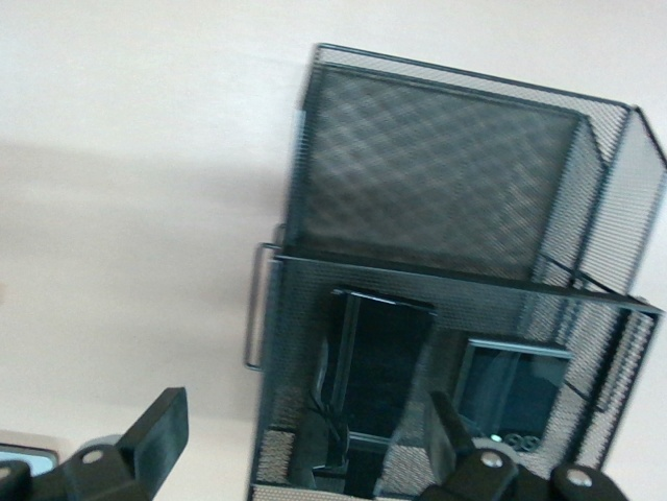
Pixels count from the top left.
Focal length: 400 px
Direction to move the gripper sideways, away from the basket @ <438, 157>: left.
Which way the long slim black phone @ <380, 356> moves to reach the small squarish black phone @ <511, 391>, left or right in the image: right.
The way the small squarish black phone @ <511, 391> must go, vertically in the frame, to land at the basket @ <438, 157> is up.
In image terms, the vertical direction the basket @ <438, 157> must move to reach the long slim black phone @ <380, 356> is down.
